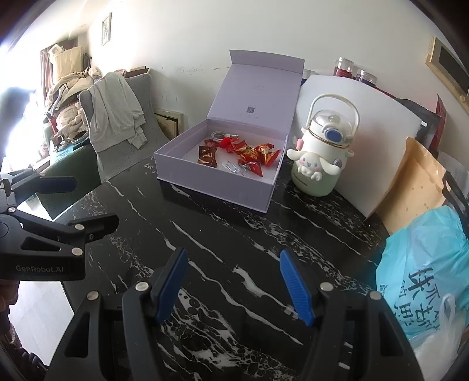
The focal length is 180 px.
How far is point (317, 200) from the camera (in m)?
0.335
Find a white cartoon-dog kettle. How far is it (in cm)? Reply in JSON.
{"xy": [323, 152], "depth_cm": 26.5}
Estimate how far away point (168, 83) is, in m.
0.851
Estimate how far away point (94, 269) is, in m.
0.191
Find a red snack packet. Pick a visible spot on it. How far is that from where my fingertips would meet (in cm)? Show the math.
Where the fingertips would meet: pixel (234, 252), depth ≈ 12.9 cm
Red snack packet: pixel (254, 167), depth ≈ 35.9 cm
Ahead = object depth - fingertip depth = 35.9 - 12.9 = 23.0 cm
Right of the fingertips ≈ 4.2 cm
Down from the fingertips ≈ -10.8 cm
Total distance = √(ahead² + right² + down²) = √(23.0² + 4.2² + (-10.8)²) = 25.8 cm
